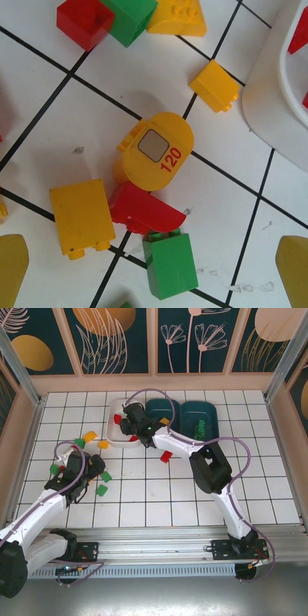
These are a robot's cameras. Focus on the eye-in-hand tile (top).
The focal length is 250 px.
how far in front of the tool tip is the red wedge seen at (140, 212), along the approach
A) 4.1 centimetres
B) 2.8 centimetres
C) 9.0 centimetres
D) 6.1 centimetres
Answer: D)
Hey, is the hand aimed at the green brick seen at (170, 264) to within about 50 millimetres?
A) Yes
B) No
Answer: B)
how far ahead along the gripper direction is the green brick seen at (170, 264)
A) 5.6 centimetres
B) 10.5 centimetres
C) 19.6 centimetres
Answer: A)
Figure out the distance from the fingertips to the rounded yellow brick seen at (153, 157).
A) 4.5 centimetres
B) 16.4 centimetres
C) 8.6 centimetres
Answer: C)
